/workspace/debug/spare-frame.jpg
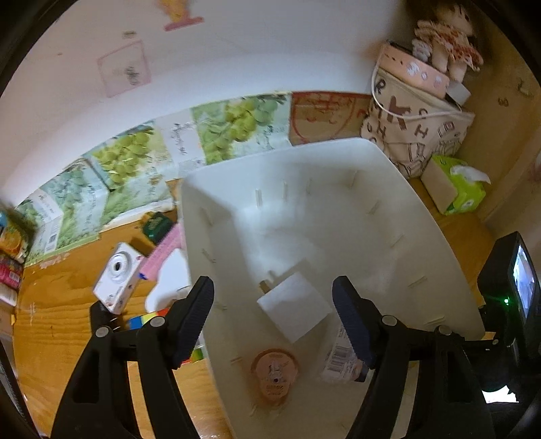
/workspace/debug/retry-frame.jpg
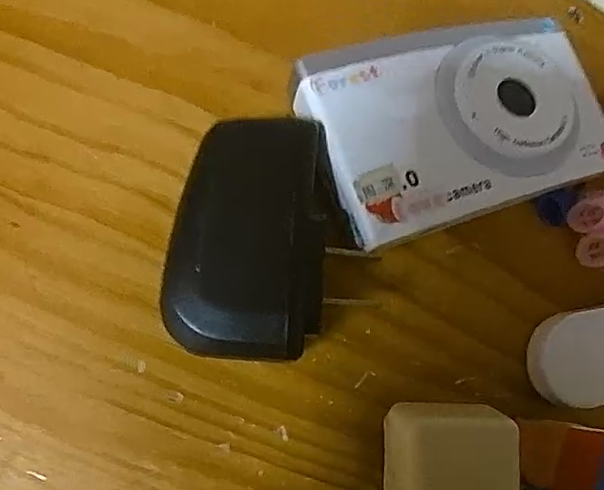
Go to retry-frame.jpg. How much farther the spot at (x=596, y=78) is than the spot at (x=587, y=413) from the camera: 2.7 cm.
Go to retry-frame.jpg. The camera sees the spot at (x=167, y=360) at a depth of 14.4 cm.
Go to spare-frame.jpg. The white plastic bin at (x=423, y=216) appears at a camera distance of 18.1 cm.
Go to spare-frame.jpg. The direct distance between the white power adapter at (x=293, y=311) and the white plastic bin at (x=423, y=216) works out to 17.0 cm.
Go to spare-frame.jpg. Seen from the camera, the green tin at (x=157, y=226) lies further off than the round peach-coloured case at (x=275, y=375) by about 6.7 cm.
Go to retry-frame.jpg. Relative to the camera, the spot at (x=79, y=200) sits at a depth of 15.0 cm.
